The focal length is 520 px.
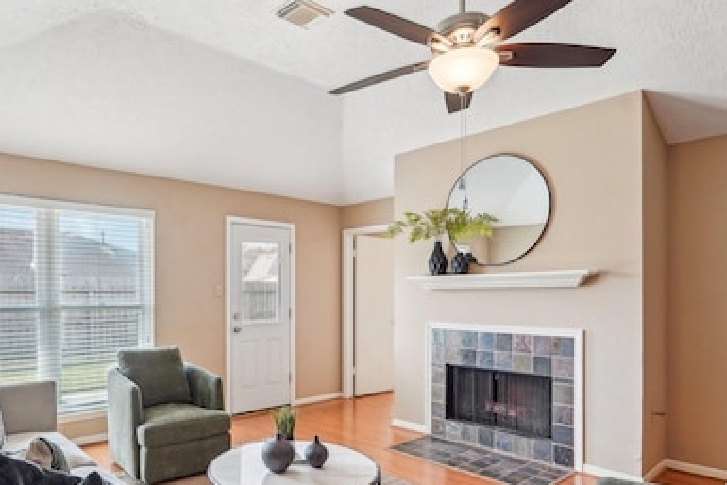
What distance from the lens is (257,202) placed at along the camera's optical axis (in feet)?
17.6

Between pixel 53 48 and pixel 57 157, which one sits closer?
pixel 53 48

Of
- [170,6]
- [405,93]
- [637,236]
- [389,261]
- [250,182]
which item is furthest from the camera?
[389,261]

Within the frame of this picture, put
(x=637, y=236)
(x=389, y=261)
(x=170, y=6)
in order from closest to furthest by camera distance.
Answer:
(x=170, y=6) < (x=637, y=236) < (x=389, y=261)

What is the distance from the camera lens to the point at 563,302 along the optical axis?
12.8ft

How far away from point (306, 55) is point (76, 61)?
148cm

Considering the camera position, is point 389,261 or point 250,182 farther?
point 389,261

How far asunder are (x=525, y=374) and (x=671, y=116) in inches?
78.5

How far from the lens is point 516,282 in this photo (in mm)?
4029

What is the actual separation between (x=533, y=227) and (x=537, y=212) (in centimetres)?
11

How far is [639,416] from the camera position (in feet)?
11.6

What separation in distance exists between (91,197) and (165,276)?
36.5 inches

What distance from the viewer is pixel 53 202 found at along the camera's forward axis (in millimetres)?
3809

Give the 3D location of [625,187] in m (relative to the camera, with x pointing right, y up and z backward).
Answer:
(1.64, 0.32, -3.73)

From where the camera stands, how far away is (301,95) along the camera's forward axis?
4.34 metres

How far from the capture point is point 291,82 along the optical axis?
4130 mm

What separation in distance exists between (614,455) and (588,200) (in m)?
1.71

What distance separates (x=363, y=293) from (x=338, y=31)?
11.6 feet

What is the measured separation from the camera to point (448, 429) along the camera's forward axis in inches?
171

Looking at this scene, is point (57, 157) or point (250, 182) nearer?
point (57, 157)

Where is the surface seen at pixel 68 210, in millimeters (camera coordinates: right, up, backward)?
(-2377, 261, -3913)

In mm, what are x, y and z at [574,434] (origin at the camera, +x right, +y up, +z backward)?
(1431, -1354, -3762)

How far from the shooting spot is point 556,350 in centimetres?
390
